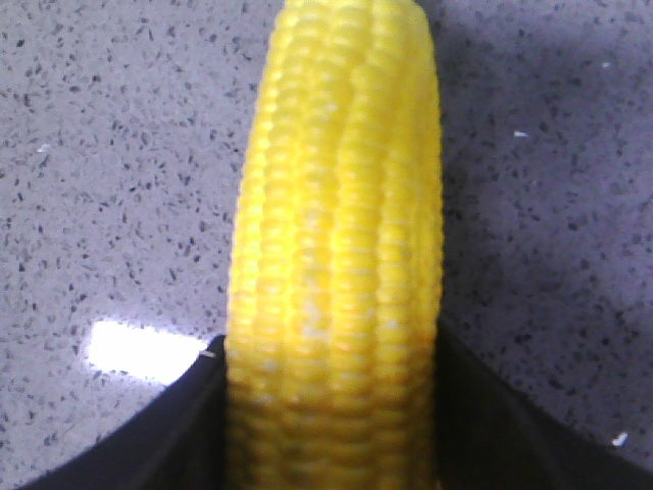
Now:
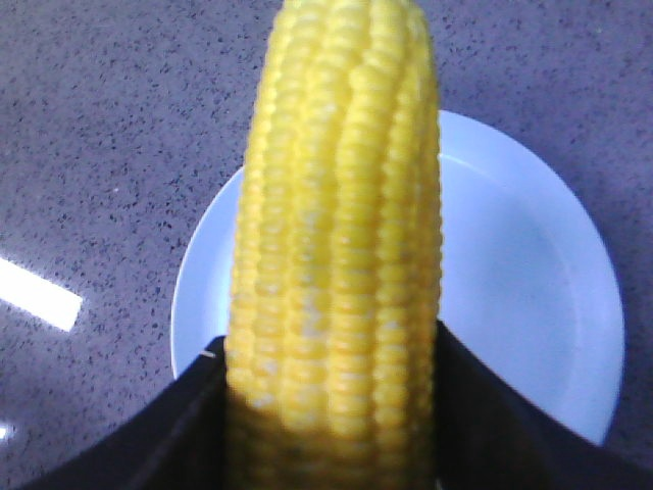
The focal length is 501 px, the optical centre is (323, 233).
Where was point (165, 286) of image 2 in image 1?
out of view
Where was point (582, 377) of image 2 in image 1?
out of view
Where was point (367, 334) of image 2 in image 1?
moved
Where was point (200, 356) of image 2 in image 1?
on the gripper
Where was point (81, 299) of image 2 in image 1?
out of view
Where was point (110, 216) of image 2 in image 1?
out of view
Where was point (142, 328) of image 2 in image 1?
out of view
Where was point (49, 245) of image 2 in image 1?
out of view
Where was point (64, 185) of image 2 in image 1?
out of view
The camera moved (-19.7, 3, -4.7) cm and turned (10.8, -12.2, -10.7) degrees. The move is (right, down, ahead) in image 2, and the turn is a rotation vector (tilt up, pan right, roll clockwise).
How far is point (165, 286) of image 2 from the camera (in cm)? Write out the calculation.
In image 1: out of view, so can't triangulate
Depth ≈ 26.2 cm
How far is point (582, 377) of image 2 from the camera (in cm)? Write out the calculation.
In image 1: out of view, so can't triangulate
Depth ≈ 18.8 cm
